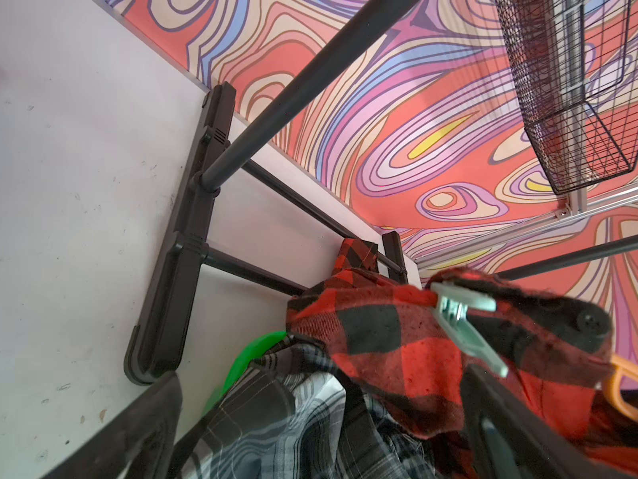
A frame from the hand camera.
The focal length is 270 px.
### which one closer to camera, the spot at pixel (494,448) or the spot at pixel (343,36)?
spot at pixel (494,448)

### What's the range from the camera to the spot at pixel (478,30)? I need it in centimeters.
41.7

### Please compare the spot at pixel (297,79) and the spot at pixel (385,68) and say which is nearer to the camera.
spot at pixel (297,79)

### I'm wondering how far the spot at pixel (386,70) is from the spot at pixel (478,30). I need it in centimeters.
14.1

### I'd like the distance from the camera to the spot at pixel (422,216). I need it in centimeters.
78.3

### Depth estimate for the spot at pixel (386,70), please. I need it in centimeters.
45.7

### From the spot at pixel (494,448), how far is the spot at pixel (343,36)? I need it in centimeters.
22.7

